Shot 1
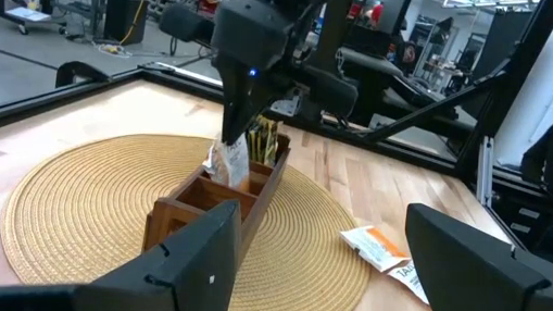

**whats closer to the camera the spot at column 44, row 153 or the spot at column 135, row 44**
When the spot at column 44, row 153 and the spot at column 135, row 44 are compared by distance to the camera, the closer is the spot at column 44, row 153.

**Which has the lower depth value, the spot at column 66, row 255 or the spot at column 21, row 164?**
For the spot at column 66, row 255 versus the spot at column 21, row 164, closer to the camera is the spot at column 66, row 255.

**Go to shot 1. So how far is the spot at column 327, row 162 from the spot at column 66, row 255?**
Going straight from the spot at column 327, row 162 to the spot at column 66, row 255 covers 44 cm.

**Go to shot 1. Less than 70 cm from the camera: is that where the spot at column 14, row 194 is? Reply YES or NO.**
YES

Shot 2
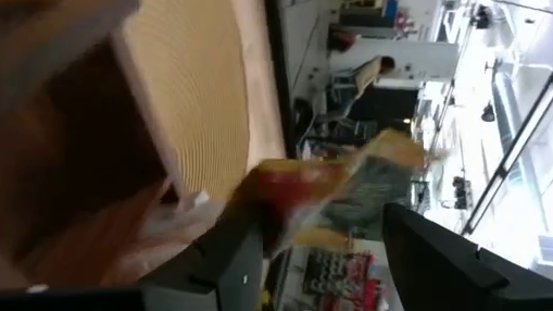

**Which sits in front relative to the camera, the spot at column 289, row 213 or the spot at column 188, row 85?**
Of the spot at column 289, row 213 and the spot at column 188, row 85, the shallower in depth is the spot at column 289, row 213.

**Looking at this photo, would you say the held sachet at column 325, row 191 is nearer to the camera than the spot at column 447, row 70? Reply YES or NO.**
YES

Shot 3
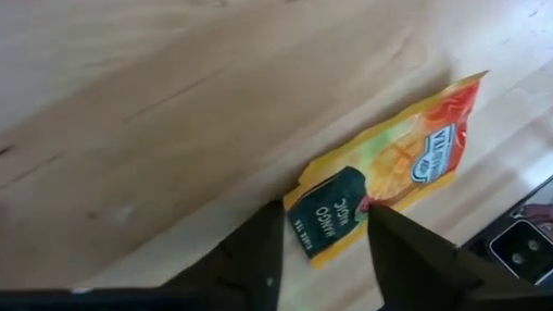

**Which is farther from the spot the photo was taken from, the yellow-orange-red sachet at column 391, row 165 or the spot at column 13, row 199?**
Checking the yellow-orange-red sachet at column 391, row 165 against the spot at column 13, row 199, the farther from the camera turns out to be the yellow-orange-red sachet at column 391, row 165.

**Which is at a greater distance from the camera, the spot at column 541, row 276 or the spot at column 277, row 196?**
Checking the spot at column 541, row 276 against the spot at column 277, row 196, the farther from the camera turns out to be the spot at column 541, row 276.

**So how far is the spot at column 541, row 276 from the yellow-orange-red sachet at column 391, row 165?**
The vector from the spot at column 541, row 276 to the yellow-orange-red sachet at column 391, row 165 has a length of 25 cm.

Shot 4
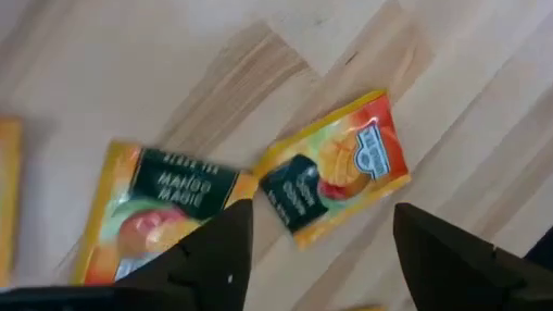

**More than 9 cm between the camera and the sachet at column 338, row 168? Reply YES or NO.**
YES

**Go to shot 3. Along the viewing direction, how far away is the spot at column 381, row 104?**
The spot at column 381, row 104 appears at a camera distance of 11 cm.

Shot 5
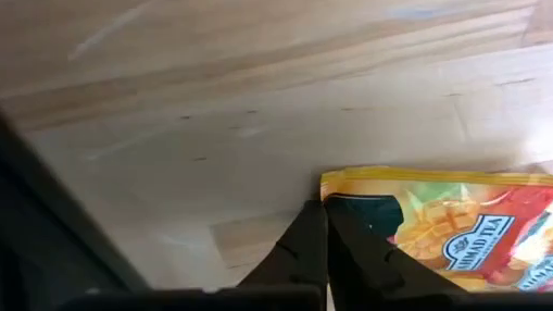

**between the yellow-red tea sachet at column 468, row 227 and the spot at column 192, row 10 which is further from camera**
Comparing the spot at column 192, row 10 and the yellow-red tea sachet at column 468, row 227, the more distant object is the yellow-red tea sachet at column 468, row 227.

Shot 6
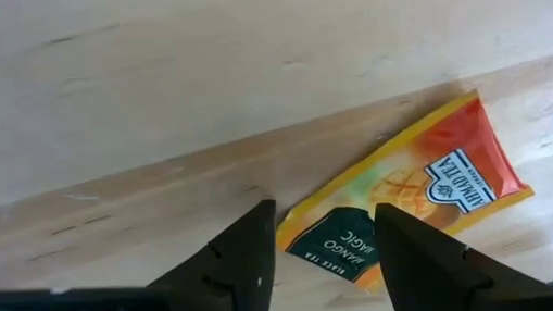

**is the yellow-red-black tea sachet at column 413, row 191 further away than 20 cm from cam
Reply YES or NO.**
NO

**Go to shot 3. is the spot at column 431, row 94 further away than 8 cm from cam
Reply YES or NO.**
YES

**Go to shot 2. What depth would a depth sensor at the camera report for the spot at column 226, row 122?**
Measured from the camera, the spot at column 226, row 122 is 42 cm away.

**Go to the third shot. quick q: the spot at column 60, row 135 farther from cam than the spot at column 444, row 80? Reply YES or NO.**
NO

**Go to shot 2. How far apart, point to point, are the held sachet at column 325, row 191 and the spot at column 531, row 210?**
The spot at column 531, row 210 lies at a distance from the held sachet at column 325, row 191 of about 446 cm.

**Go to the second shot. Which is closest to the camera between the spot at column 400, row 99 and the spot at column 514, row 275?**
Comparing the spot at column 400, row 99 with the spot at column 514, row 275, the nearer to the camera is the spot at column 514, row 275.

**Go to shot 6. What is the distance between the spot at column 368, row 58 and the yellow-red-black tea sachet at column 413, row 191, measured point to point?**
The straight-line distance between the spot at column 368, row 58 and the yellow-red-black tea sachet at column 413, row 191 is 5 cm.

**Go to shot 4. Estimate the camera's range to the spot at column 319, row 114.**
The spot at column 319, row 114 sits 17 cm from the camera.

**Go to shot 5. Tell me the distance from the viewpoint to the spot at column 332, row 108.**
The camera sees the spot at column 332, row 108 at a depth of 8 cm.

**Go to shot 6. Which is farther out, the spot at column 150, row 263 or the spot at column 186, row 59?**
Between the spot at column 150, row 263 and the spot at column 186, row 59, the more distant from the lens is the spot at column 150, row 263.

